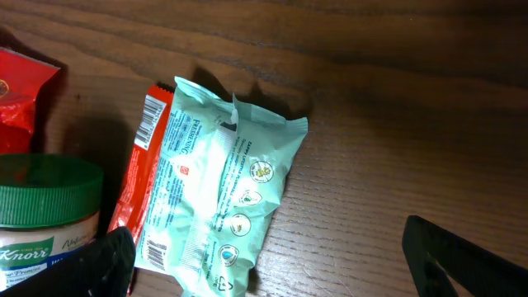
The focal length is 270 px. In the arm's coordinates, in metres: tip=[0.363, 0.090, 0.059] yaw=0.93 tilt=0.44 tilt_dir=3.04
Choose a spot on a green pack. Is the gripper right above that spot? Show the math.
Green pack: at (232, 143)
Going straight down, the gripper lands at: (289, 199)
Error right in the picture ≈ -0.027 m
Error up in the picture ≈ 0.035 m
Picture right, in the arm's axes = (cos(yaw), sin(yaw)) = (cos(0.93), sin(0.93)) = (0.598, 0.802)
Picture up, in the arm's axes = (-sin(yaw), cos(yaw)) = (-0.802, 0.598)
Move = error right × picture right + error up × picture up = -0.027 × (0.598, 0.802) + 0.035 × (-0.802, 0.598) = (-0.044, -0.001) m
Goal = tip + move = (0.363, 0.090) + (-0.044, -0.001) = (0.319, 0.089) m
Length of the move = √((-0.044)² + (-0.001)²) = 0.044 m
Lined up (within 0.02 m)? 0.044 ≥ 0.02, so no
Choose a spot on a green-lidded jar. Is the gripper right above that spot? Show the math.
Green-lidded jar: at (50, 182)
Going straight down, the gripper lands at: (289, 199)
Error right in the picture ≈ -0.133 m
Error up in the picture ≈ 0.011 m
Picture right, in the arm's axes = (cos(yaw), sin(yaw)) = (cos(0.93), sin(0.93)) = (0.598, 0.802)
Picture up, in the arm's axes = (-sin(yaw), cos(yaw)) = (-0.802, 0.598)
Move = error right × picture right + error up × picture up = -0.133 × (0.598, 0.802) + 0.011 × (-0.802, 0.598) = (-0.088, -0.100) m
Goal = tip + move = (0.363, 0.090) + (-0.088, -0.100) = (0.275, -0.010) m
Length of the move = √((-0.088)² + (-0.100)²) = 0.133 m
Lined up (within 0.02 m)? 0.133 ≥ 0.02, so no
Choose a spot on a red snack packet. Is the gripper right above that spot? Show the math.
Red snack packet: at (26, 73)
Going straight down, the gripper lands at: (289, 199)
Error right in the picture ≈ -0.185 m
Error up in the picture ≈ 0.082 m
Picture right, in the arm's axes = (cos(yaw), sin(yaw)) = (cos(0.93), sin(0.93)) = (0.598, 0.802)
Picture up, in the arm's axes = (-sin(yaw), cos(yaw)) = (-0.802, 0.598)
Move = error right × picture right + error up × picture up = -0.185 × (0.598, 0.802) + 0.082 × (-0.802, 0.598) = (-0.176, -0.099) m
Goal = tip + move = (0.363, 0.090) + (-0.176, -0.099) = (0.187, -0.009) m
Length of the move = √((-0.176)² + (-0.099)²) = 0.202 m
Lined up (within 0.02 m)? 0.202 ≥ 0.02, so no
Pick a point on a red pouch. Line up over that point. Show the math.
Red pouch: at (129, 217)
Going straight down, the gripper lands at: (289, 199)
Error right in the picture ≈ -0.106 m
Error up in the picture ≈ -0.017 m
Picture right, in the arm's axes = (cos(yaw), sin(yaw)) = (cos(0.93), sin(0.93)) = (0.598, 0.802)
Picture up, in the arm's axes = (-sin(yaw), cos(yaw)) = (-0.802, 0.598)
Move = error right × picture right + error up × picture up = -0.106 × (0.598, 0.802) + (-0.017) × (-0.802, 0.598) = (-0.050, -0.095) m
Goal = tip + move = (0.363, 0.090) + (-0.050, -0.095) = (0.313, -0.005) m
Length of the move = √((-0.050)² + (-0.095)²) = 0.107 m
Already lined up (within 0.02 m)? 0.107 ≥ 0.02, so no
